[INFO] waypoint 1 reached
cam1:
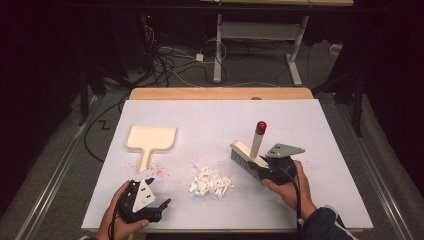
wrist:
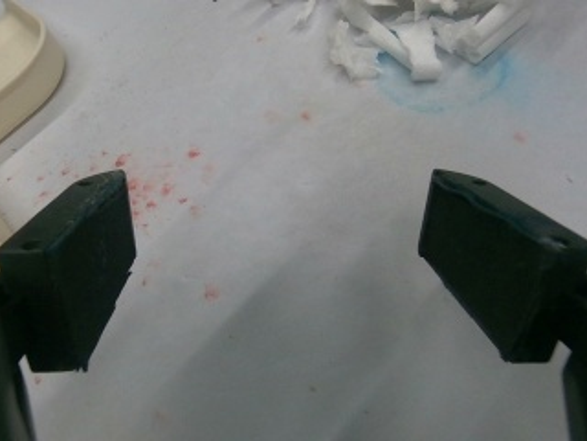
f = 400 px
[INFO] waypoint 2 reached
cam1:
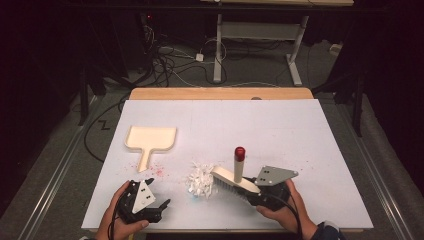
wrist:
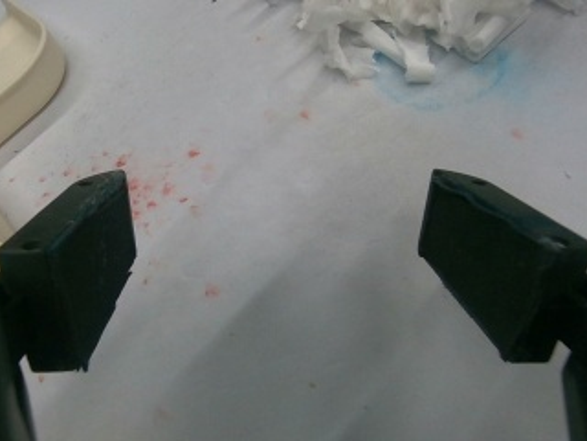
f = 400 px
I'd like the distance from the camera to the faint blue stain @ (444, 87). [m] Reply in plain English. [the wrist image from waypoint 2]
About 0.148 metres.
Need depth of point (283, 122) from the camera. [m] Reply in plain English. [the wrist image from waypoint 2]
Close to 0.154 metres.
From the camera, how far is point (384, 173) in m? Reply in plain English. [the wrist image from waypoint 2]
Around 0.136 metres.
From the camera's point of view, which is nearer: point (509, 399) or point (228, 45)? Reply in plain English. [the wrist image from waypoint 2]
Point (509, 399), by the look of it.
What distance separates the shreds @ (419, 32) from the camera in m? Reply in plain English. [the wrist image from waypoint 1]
The depth is 0.155 metres.
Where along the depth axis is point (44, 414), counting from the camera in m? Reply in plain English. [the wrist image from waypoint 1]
It's roughly 0.115 metres from the lens.
